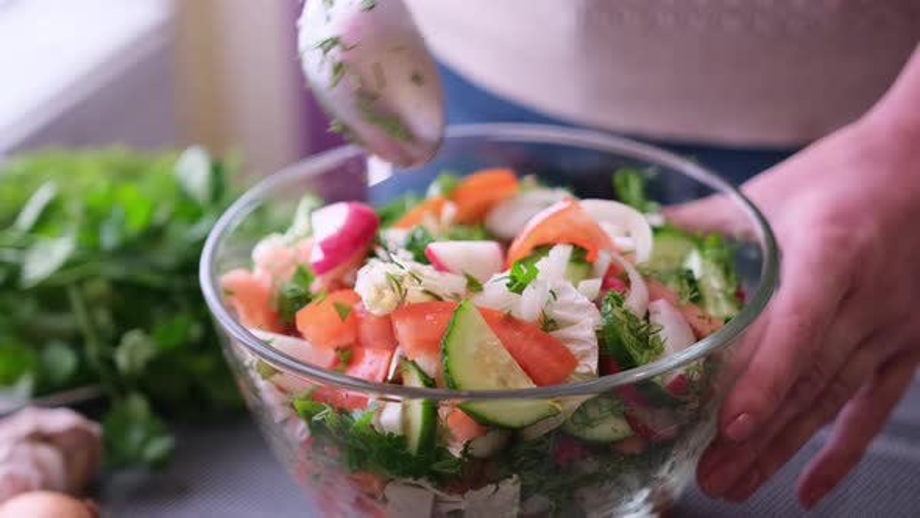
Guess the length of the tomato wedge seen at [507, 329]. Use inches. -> Best guess, 2.4 inches.
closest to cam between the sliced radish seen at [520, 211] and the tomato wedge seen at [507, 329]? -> Closer: the tomato wedge
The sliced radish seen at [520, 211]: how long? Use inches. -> I make the sliced radish seen at [520, 211] about 1.3 inches.
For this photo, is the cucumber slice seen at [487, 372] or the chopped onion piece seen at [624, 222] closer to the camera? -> The cucumber slice is nearer the lens.
